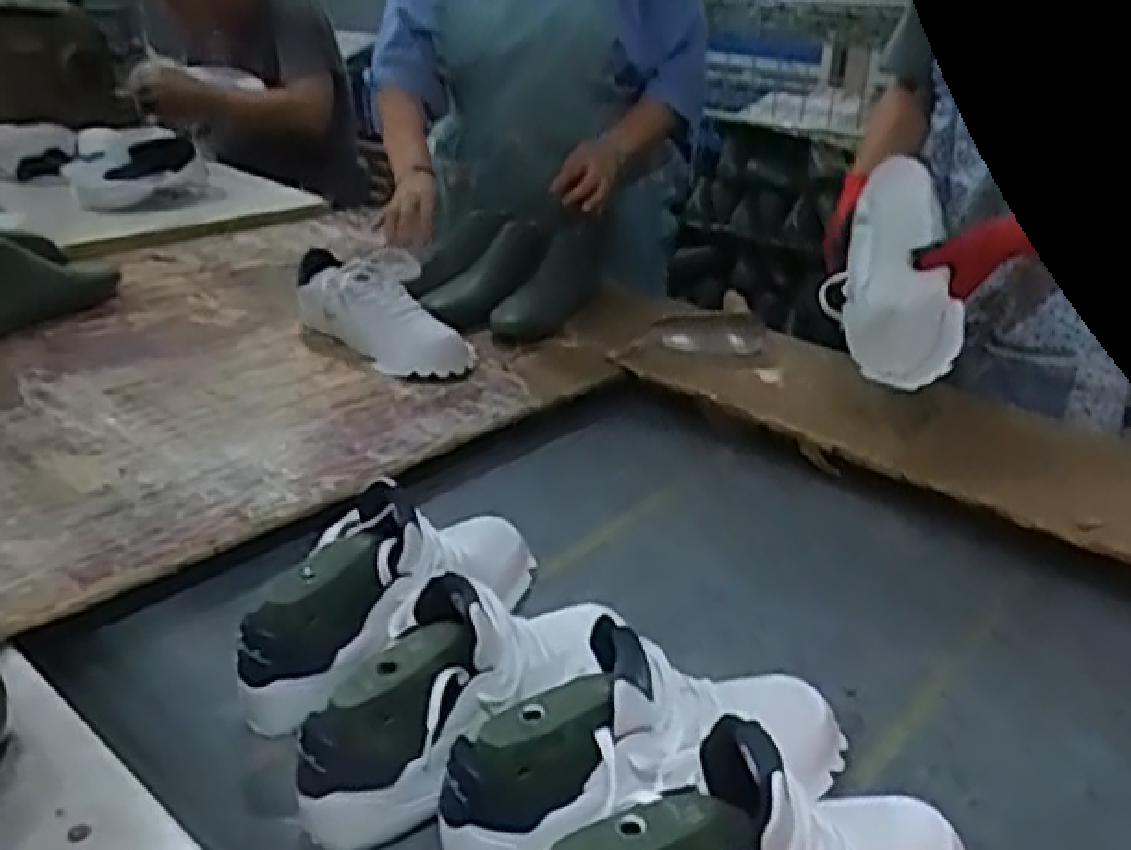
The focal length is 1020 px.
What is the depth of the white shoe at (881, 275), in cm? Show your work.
Opposite edges: (876, 166), (928, 385)
Actual span across the line of sight ≈ 24.4 cm
Span in pixels = √((928 - 876)² + (385 - 166)²) = 225 px
Distance = focal length × actual span / span in pixels = 1020 × 24.4 / 225 = 110.6 cm
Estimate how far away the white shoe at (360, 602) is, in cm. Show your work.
Opposite edges: (238, 685), (518, 529)
Actual span across the line of sight ≈ 24.9 cm
Span in pixels = √((518 - 238)² + (685 - 529)²) = 321 px
Distance = focal length × actual span / span in pixels = 1020 × 24.9 / 321 = 79.1 cm
